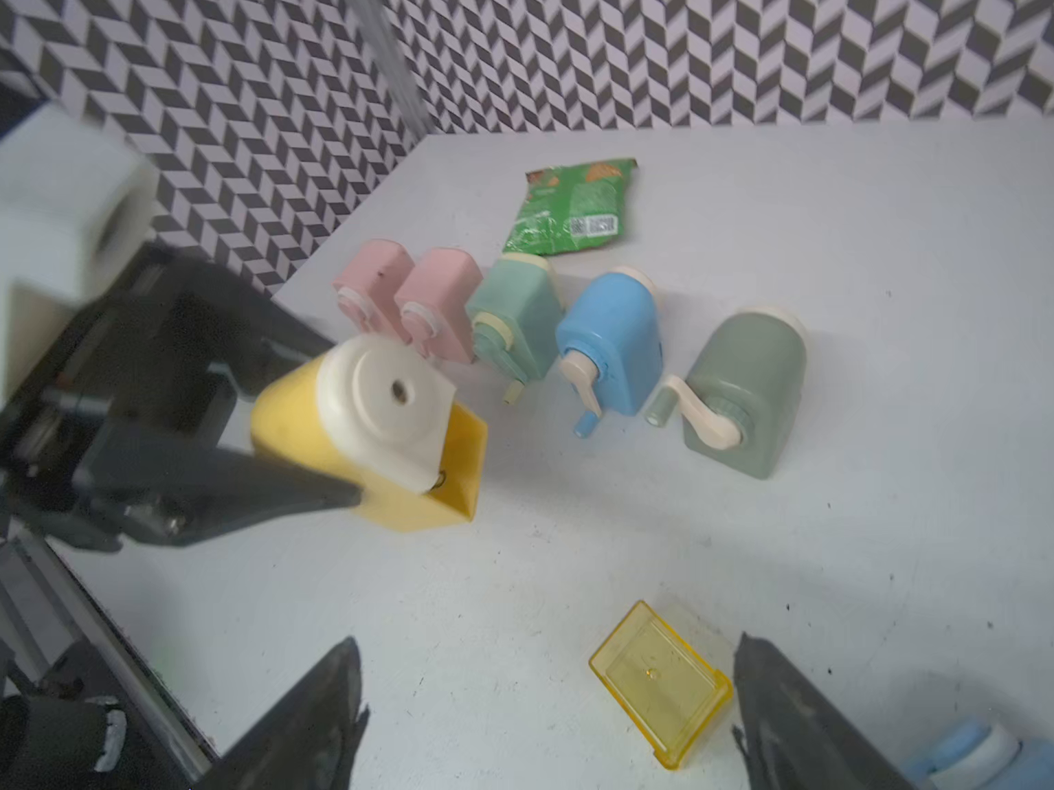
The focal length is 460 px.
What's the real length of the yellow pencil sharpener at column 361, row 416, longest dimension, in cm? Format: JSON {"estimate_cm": 9}
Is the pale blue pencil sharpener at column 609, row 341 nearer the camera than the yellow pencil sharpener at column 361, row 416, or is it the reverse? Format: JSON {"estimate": "yellow pencil sharpener"}
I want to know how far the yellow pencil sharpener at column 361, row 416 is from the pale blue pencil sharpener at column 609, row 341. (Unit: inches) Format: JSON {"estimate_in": 7}
